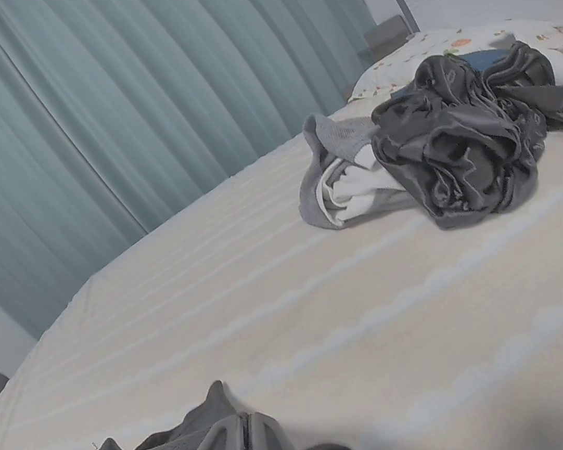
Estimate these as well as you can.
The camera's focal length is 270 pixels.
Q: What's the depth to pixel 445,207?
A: 218mm
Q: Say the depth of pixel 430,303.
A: 173mm
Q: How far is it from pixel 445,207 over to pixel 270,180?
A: 510mm
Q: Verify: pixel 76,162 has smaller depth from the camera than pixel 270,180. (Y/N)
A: N
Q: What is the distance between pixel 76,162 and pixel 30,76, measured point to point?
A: 594mm
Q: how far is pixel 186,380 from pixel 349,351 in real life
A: 158mm
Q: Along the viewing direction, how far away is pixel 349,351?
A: 171mm
